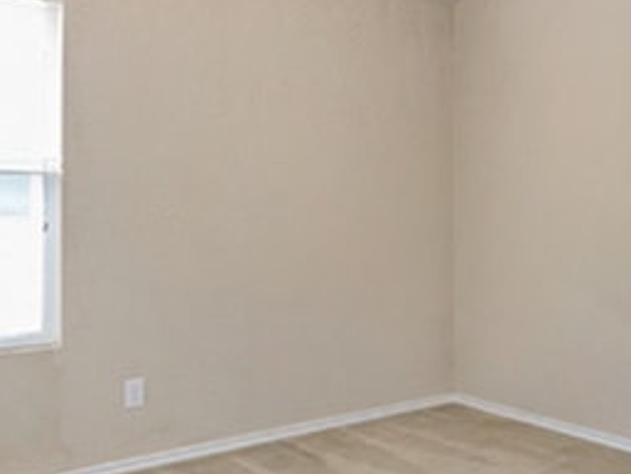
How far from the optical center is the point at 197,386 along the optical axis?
3748mm

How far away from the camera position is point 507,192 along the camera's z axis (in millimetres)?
4091

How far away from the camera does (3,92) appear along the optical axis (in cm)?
335

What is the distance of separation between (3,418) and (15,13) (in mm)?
1614

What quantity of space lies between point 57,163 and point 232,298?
97 centimetres

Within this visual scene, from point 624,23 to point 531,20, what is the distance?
0.62 m

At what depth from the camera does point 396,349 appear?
171 inches

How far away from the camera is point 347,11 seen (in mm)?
4055

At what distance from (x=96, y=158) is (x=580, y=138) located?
2231mm

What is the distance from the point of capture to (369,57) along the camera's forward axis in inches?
163

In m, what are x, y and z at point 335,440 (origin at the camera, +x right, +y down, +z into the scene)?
(0.12, 1.00, 3.86)

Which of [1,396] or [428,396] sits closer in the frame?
[1,396]

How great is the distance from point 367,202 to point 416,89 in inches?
28.8

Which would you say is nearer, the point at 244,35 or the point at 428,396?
the point at 244,35

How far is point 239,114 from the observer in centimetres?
377

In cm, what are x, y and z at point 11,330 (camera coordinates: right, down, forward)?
(-117, 36, 341)

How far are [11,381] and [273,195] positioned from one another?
4.43 feet

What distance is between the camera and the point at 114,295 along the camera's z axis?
3.54 m

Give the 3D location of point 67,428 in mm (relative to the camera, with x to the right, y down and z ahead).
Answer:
(-973, 779, 3476)

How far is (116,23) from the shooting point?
3.48 m
